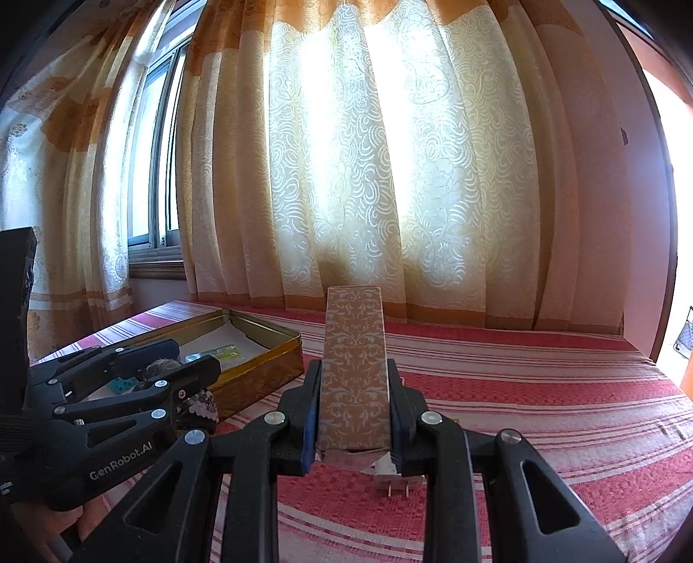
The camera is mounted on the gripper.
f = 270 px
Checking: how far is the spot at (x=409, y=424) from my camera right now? Roughly 7.5 centimeters
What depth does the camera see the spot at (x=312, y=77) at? Roughly 41.1 centimeters
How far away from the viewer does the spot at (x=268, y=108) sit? Roughly 42.3 centimeters
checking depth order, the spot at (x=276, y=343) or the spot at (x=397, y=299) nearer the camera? The spot at (x=276, y=343)
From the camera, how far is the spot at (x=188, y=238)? Roughly 60.8 centimeters
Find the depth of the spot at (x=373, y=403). Roughly 8.9 centimeters
